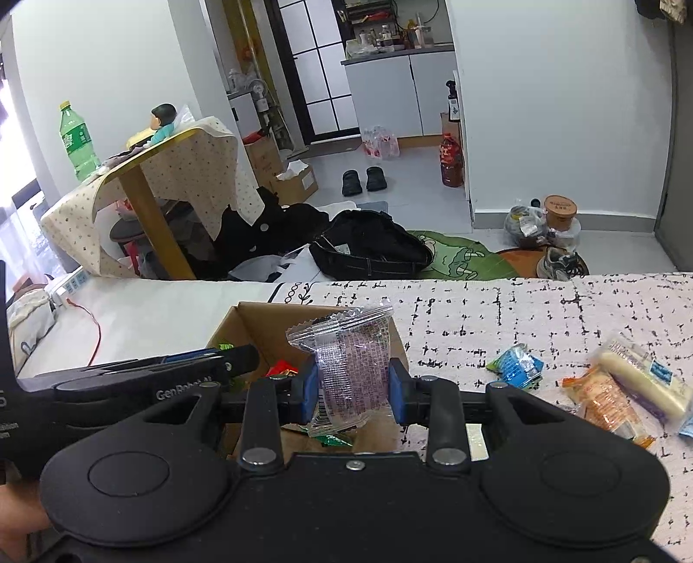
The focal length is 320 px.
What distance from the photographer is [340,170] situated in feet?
7.25

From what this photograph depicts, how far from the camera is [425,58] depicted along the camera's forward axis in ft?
5.97

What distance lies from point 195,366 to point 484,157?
131.5cm

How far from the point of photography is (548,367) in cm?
27.6

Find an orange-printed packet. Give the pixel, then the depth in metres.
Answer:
(607,403), 0.201 metres

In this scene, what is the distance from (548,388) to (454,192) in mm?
1474

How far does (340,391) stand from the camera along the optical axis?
128 millimetres

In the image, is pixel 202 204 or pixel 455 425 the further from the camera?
pixel 202 204

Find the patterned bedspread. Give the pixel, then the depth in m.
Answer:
[498, 316], 0.341 m

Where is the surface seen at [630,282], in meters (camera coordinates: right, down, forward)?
(0.356, -0.004, 0.305)

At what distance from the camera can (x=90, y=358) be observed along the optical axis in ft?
1.48

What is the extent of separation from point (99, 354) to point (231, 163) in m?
0.59

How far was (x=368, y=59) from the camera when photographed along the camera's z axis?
1.92 metres

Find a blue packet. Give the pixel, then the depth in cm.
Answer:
[518, 364], 26.3 cm

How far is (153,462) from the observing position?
0.151ft

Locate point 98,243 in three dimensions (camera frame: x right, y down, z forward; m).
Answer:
(-0.556, -0.091, 0.537)

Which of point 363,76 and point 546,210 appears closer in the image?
point 546,210

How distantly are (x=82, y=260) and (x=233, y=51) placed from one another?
2867 mm

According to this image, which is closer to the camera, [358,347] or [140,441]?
[140,441]

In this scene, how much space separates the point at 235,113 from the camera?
2230mm
